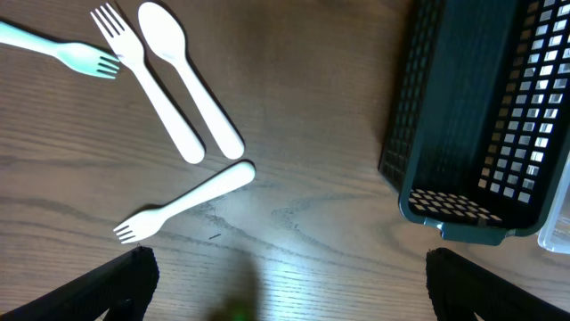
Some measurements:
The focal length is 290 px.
Compute the left/right, up/down and forward/back components of the move to the white fork near column 119, row 35, in the hand frame.
1) left: 155 millimetres, up: 60 millimetres, forward: 218 millimetres
2) right: 155 millimetres, up: 60 millimetres, forward: 218 millimetres
3) right: 155 millimetres, down: 60 millimetres, forward: 218 millimetres
4) left: 155 millimetres, down: 60 millimetres, forward: 218 millimetres
Answer: 1
Which way, and how far, should the hand shift sideways to be centered on the black basket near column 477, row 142?
1) left: 203 millimetres
2) right: 203 millimetres
Answer: 2
The spoon near column 161, row 28 is how far from the camera?
1) 452 millimetres
2) 264 millimetres
3) 154 millimetres
4) 90 millimetres
Answer: 2
